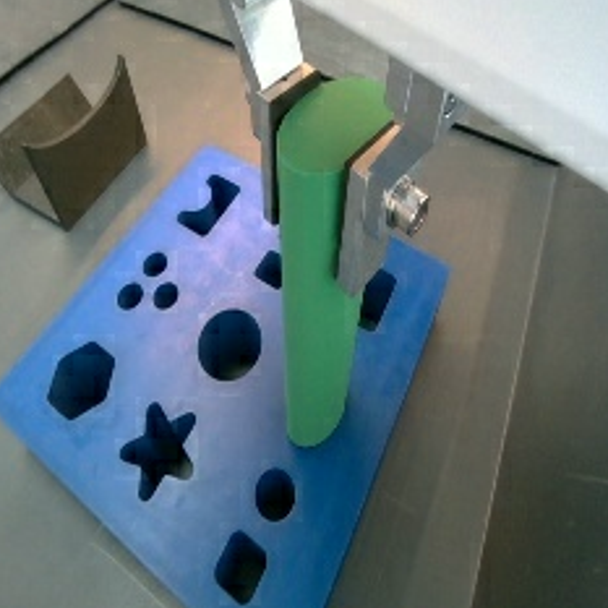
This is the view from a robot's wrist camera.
depth of the spot at pixel (257,35) = 12.2 centimeters
which farther the spot at pixel (577,536) or the spot at pixel (343,45) = the spot at pixel (343,45)
estimated depth of the spot at pixel (220,531) = 21.8 centimeters
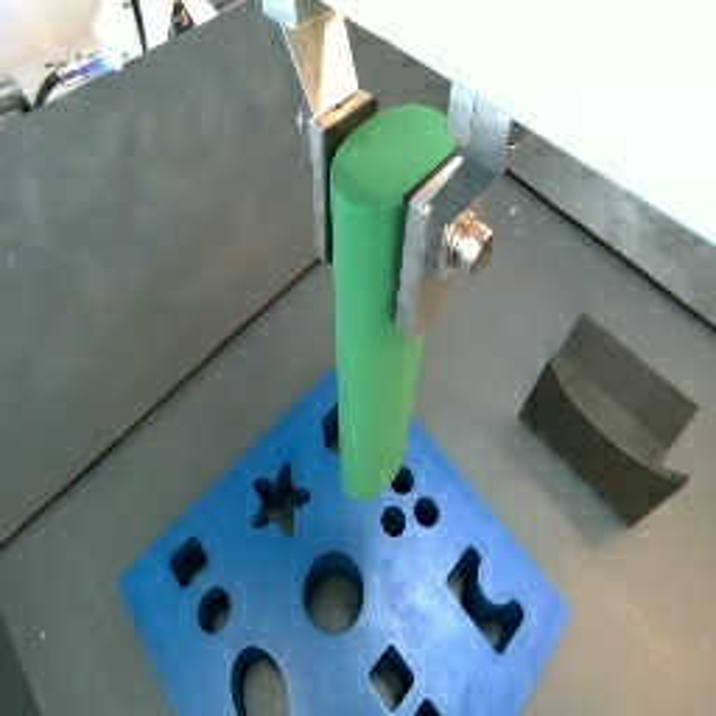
depth of the spot at pixel (267,219) = 46.6 centimeters
which farther the spot at pixel (138,398) or the spot at pixel (493,571) = the spot at pixel (138,398)
estimated depth of the spot at pixel (664,605) = 35.8 centimeters
